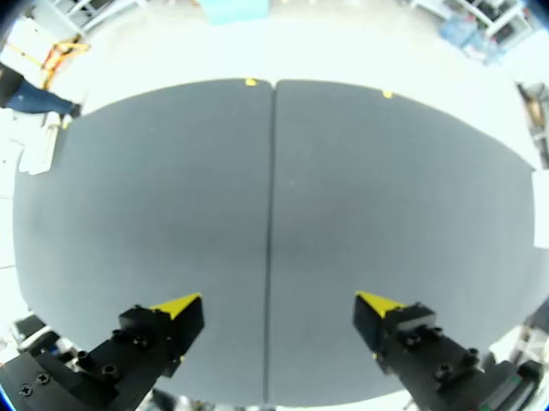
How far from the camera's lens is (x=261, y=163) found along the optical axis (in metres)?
0.333

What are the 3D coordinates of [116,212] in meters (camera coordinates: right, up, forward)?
(-0.314, -0.009, 0.332)

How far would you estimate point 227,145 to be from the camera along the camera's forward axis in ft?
1.102

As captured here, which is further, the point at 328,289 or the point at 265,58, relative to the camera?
the point at 265,58

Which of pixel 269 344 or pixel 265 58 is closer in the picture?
pixel 269 344

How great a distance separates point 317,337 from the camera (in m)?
0.312

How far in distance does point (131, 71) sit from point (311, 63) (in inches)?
17.81

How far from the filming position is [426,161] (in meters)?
0.331

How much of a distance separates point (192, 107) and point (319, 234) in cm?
32.1

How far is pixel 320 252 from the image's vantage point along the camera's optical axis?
0.323 metres

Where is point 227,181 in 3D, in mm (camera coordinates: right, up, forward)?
(-76, 39, 332)

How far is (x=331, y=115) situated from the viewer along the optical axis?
33.7 centimetres

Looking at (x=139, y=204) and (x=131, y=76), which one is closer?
(x=139, y=204)

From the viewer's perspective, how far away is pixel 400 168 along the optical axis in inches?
13.01

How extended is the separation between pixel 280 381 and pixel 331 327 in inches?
6.29

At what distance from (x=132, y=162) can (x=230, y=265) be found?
0.908ft

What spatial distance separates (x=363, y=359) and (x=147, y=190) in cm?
52.5

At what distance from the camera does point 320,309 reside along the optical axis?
316 millimetres

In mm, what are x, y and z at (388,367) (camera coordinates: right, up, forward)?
(51, -71, 62)

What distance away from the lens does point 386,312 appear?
7.7 cm

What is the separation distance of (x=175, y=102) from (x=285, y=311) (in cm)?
43.4
